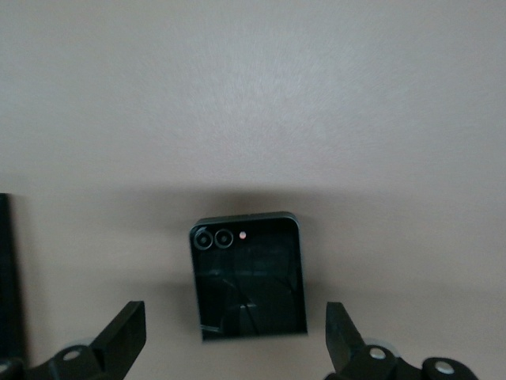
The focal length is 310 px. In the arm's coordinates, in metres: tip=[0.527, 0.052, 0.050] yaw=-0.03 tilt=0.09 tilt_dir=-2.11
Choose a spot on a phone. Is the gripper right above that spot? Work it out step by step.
Phone: pixel (247, 260)
Spot straight below the gripper: (240, 286)
Offset right in the image ≈ 0.004 m
Offset up in the image ≈ 0.016 m
Image right, in the arm's axes = (cos(yaw), sin(yaw)) = (cos(-0.03), sin(-0.03)) = (1.000, -0.030)
Image up, in the arm's axes = (-sin(yaw), cos(yaw)) = (0.030, 1.000)
Move = offset right × image right + offset up × image up = 0.004 × (1.000, -0.030) + 0.016 × (0.030, 1.000) = (0.004, 0.016) m
New position = tip + move = (0.527, 0.052) + (0.004, 0.016) = (0.531, 0.068) m
Distance to move = √(0.004² + 0.016²) = 0.016 m
Lined up (within 0.02 m)? 0.016 < 0.02, so yes
